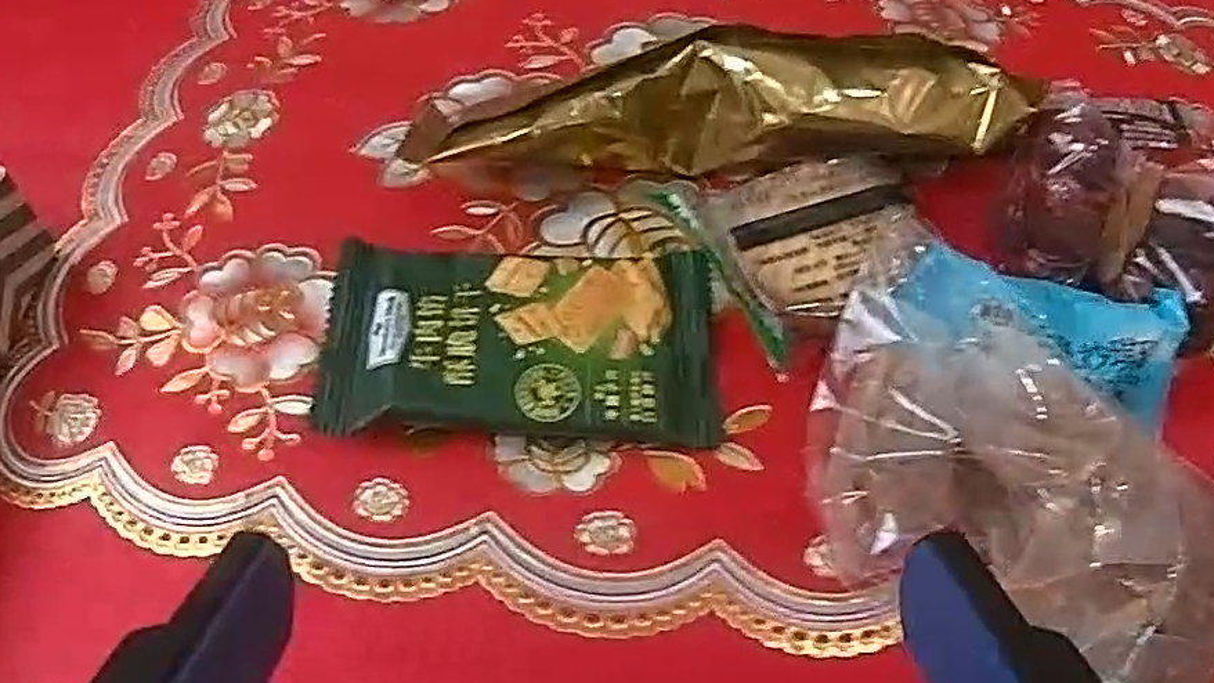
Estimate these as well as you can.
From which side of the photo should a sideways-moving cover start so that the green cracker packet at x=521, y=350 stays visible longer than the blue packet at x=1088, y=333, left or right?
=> right
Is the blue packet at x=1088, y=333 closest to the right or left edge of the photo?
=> right
